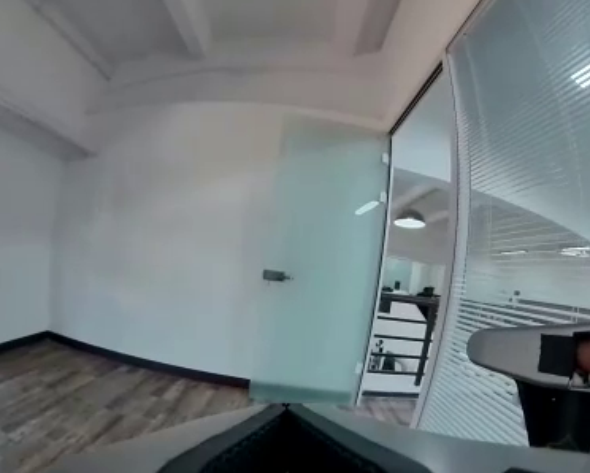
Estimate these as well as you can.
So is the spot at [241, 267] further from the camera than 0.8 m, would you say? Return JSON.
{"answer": true}
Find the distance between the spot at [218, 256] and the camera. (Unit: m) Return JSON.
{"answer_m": 1.86}
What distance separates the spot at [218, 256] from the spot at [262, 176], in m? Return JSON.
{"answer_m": 0.74}
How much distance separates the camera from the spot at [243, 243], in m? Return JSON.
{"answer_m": 1.88}
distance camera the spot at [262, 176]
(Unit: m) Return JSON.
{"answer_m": 1.97}
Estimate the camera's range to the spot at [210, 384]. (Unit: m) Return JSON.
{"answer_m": 1.65}
